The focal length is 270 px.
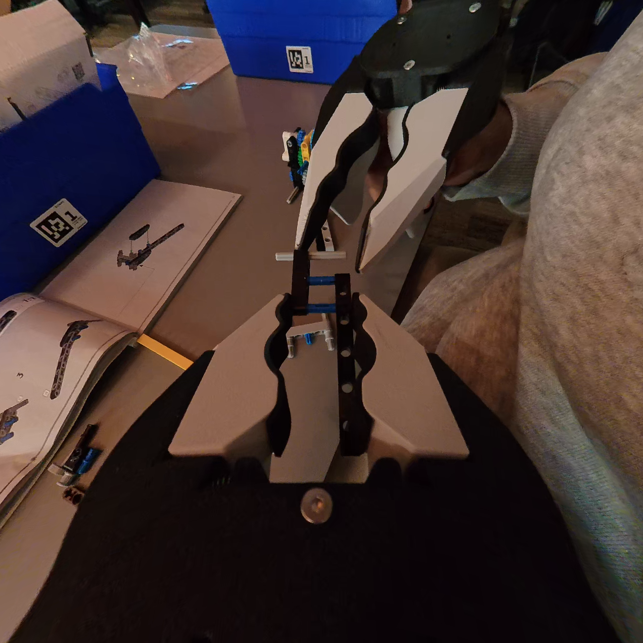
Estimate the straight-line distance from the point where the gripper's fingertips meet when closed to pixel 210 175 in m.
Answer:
0.283

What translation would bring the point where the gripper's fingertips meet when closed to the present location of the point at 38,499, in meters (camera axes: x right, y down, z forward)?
(-0.187, 0.132, 0.026)

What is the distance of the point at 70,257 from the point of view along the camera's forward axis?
0.929ft

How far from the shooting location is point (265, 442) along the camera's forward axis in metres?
0.070

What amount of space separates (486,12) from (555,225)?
0.132m

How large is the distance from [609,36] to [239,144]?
7.353 feet

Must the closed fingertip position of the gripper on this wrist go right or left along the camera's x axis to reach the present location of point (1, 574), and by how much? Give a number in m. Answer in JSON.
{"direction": "left", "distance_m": 0.190}

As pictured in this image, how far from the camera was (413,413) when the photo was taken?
0.072 m

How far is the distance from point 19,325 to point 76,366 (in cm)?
7.4

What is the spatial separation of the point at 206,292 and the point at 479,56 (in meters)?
0.241

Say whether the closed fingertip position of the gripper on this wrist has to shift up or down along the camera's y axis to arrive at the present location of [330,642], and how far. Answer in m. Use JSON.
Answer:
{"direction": "down", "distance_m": 0.058}

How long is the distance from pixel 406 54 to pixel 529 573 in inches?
8.49

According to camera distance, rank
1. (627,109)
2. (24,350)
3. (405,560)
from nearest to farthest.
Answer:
(405,560)
(627,109)
(24,350)

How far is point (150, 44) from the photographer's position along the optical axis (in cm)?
46.1

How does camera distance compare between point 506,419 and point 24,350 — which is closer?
point 506,419

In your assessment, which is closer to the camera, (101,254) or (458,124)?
(458,124)

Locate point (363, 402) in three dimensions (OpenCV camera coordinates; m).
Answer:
(0.012, 0.022, 0.075)

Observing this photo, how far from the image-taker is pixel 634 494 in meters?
0.060

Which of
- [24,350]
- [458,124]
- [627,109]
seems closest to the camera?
[627,109]

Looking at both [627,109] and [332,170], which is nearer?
[627,109]

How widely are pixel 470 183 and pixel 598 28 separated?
229.4 cm

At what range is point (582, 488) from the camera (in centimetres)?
8.1

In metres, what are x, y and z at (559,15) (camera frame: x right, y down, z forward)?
(1.218, -1.566, 1.381)

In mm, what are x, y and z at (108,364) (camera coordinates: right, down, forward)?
(-164, 33, 208)

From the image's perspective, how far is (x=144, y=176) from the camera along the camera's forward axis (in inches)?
12.74

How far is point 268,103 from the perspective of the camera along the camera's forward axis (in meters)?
0.411

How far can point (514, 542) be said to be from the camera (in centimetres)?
4.9
